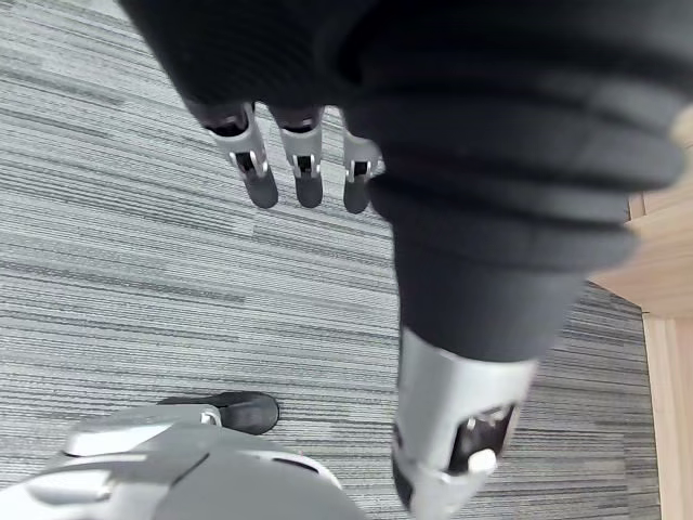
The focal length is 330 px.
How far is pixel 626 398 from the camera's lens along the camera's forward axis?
835mm

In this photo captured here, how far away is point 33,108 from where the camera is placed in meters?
0.513

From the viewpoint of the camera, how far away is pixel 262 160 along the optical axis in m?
0.144

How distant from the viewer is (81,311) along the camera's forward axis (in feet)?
1.613

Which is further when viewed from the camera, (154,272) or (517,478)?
(517,478)

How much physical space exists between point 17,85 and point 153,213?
0.952 feet

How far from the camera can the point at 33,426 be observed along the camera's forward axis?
0.451m

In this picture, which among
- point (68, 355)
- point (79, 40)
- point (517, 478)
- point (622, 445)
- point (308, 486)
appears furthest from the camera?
point (622, 445)

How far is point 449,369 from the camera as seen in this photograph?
0.214 feet

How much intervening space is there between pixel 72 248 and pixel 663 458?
1.327m

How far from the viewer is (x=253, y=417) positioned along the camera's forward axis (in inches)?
20.27

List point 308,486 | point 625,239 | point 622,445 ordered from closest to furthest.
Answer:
1. point 625,239
2. point 308,486
3. point 622,445

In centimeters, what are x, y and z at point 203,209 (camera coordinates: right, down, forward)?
(-26.2, -10.1, 56.5)

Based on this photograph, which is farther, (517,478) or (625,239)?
(517,478)

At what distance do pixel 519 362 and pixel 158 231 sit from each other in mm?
598

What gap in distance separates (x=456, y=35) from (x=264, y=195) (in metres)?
0.141

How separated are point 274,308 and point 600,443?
832 millimetres

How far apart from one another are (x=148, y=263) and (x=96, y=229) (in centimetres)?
9.2

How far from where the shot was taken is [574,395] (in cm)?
77.4

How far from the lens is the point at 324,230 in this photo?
0.629 m

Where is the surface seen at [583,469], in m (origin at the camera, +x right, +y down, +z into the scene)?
(0.522, 0.461, 0.742)

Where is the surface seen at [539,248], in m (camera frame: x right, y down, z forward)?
(0.029, -0.003, 0.050)
